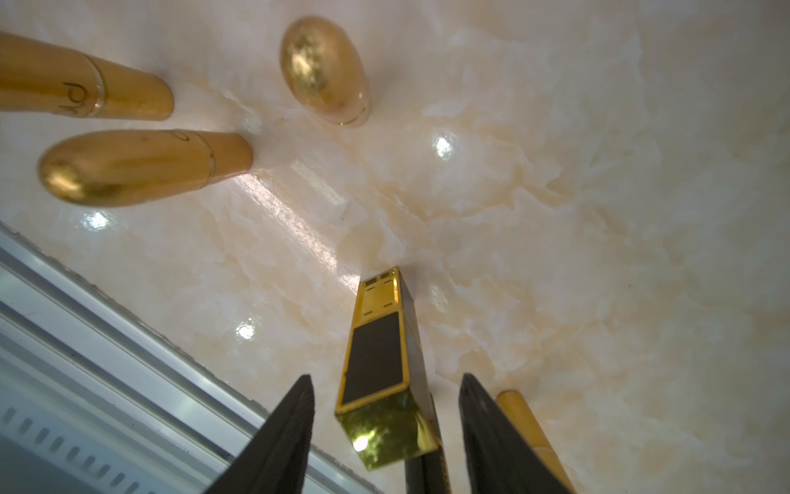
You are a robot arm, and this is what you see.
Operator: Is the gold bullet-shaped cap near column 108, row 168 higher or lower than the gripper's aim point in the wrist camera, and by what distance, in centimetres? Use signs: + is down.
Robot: -7.2
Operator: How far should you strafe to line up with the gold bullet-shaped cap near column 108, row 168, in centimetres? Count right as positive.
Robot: -6.7
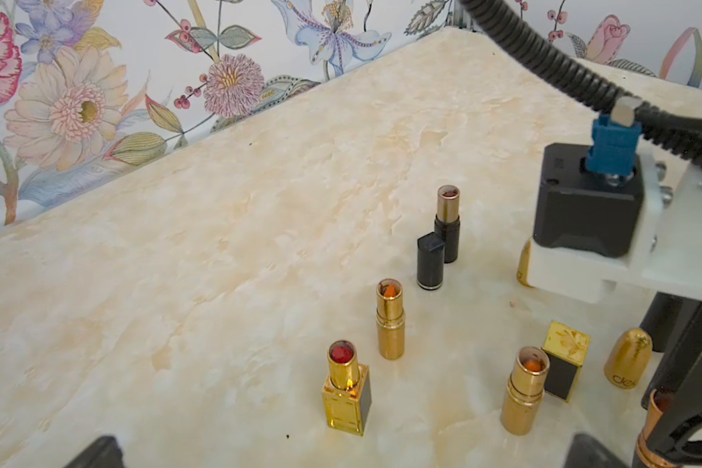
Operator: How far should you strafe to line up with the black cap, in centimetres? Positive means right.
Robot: +6.4
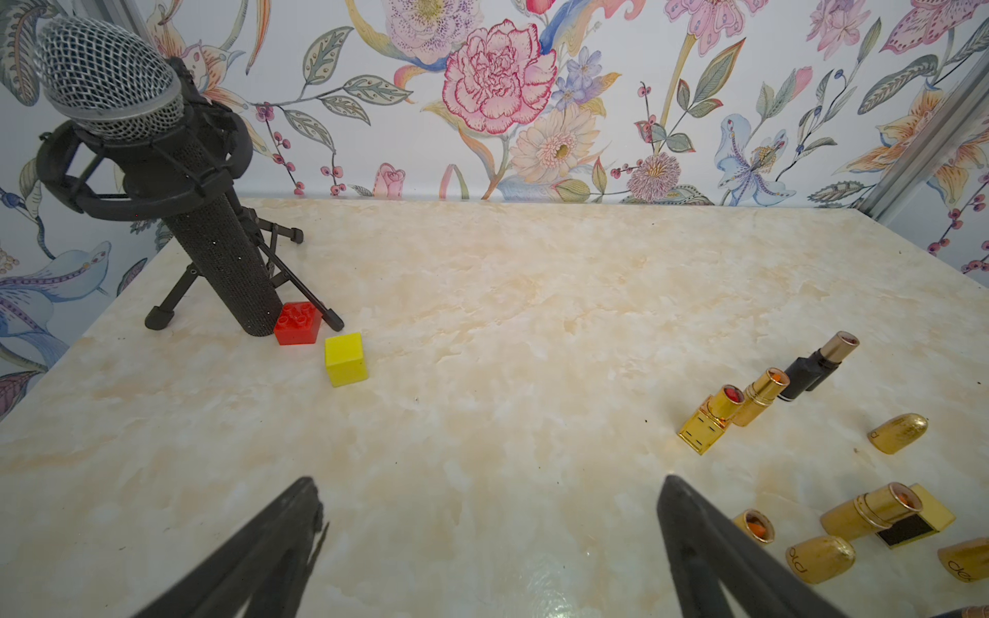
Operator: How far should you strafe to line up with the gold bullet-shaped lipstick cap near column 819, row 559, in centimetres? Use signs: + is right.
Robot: +19.9
